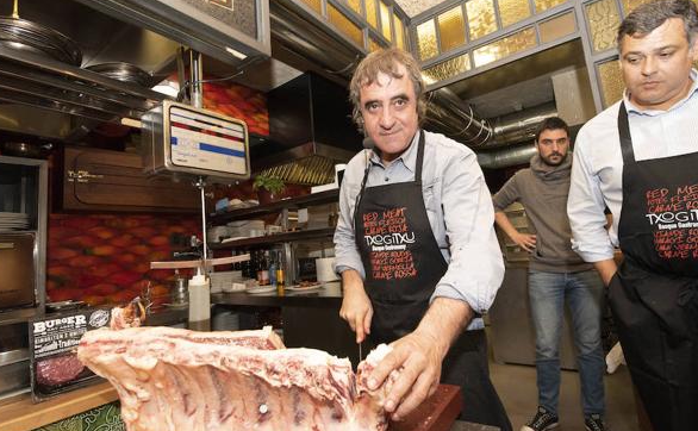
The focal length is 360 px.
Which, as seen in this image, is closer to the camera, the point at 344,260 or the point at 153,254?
the point at 344,260

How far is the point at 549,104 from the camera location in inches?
214

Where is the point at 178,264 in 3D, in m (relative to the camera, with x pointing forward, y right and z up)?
(1.29, -0.62, -0.18)

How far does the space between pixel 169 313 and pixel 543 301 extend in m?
2.30

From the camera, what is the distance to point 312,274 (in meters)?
3.53

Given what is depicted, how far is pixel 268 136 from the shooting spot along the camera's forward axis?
4.11 meters

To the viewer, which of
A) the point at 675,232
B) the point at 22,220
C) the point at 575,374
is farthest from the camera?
the point at 575,374

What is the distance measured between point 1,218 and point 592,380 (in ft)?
13.3

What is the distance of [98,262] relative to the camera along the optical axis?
3108 mm

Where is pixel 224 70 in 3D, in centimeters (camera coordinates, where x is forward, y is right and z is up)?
(368, -128, 149)

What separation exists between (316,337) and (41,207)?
227 cm

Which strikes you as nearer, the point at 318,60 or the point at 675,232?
the point at 675,232

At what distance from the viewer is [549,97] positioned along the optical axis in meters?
5.25

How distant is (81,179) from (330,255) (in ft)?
7.19

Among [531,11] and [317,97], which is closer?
[531,11]

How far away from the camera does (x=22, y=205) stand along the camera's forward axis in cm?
281

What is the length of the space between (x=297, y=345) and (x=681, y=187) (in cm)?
225

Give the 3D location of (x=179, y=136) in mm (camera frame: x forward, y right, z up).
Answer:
(1529, -723, 338)

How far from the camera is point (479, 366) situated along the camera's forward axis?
114cm

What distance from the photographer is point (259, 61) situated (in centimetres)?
179

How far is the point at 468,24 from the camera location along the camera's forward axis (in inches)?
131

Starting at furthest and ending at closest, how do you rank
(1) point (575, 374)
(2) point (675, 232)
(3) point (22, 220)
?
(1) point (575, 374) > (3) point (22, 220) > (2) point (675, 232)

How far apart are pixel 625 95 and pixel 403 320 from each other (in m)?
1.28
